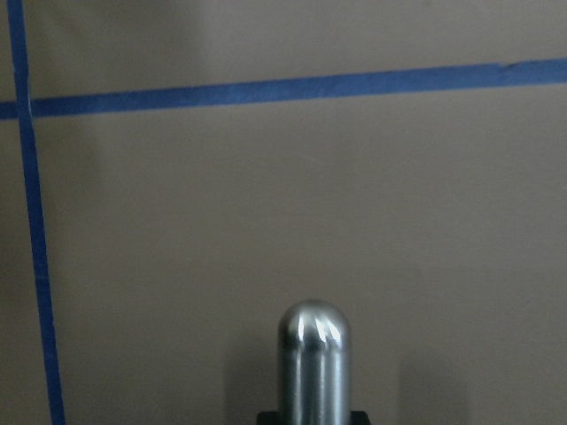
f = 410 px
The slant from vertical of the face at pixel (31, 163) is 90 degrees.
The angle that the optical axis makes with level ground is 76 degrees.
